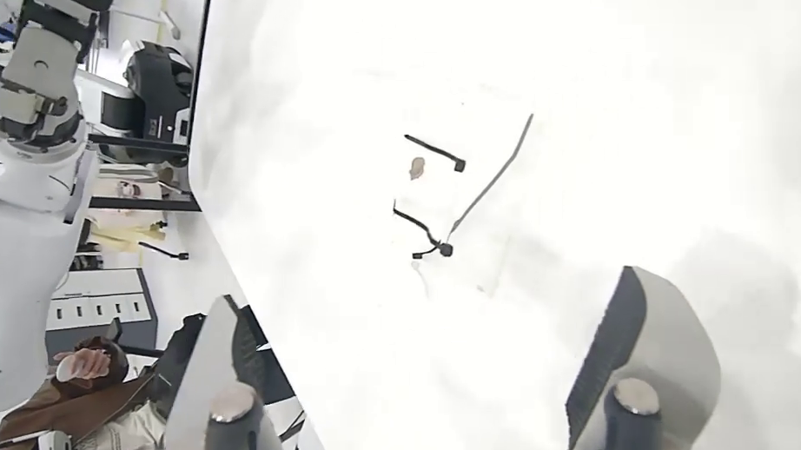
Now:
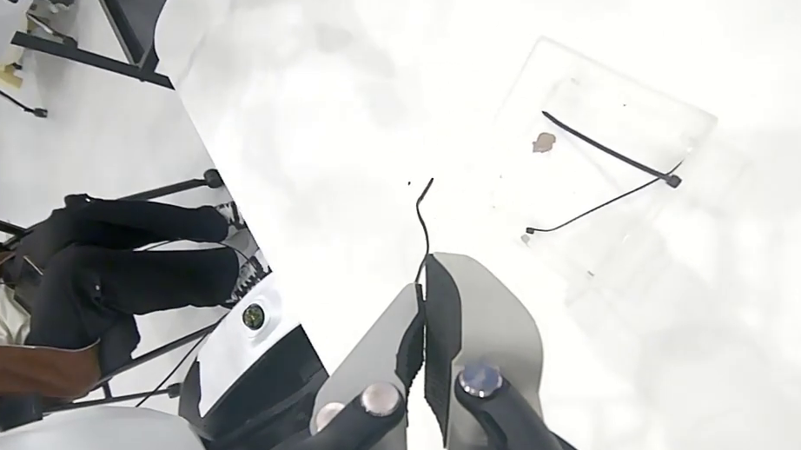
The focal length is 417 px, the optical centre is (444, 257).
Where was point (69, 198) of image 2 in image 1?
[186, 319]
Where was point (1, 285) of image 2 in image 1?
[147, 401]
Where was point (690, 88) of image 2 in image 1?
[510, 60]
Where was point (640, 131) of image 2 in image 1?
[482, 122]
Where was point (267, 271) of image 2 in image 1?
hidden
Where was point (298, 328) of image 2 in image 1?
hidden
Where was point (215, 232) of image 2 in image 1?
hidden
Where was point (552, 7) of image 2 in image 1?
[393, 40]
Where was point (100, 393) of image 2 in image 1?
out of view
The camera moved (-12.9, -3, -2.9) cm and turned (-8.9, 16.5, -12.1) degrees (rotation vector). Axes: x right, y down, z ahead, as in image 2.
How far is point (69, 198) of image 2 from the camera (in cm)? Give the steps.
Same point in image 1: (186, 319)
Lens distortion: too large to triangulate
Estimated depth ≈ 83.2 cm
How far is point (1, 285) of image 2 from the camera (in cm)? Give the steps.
Same point in image 1: (147, 401)
Lens distortion: too large to triangulate
Estimated depth ≈ 86.8 cm
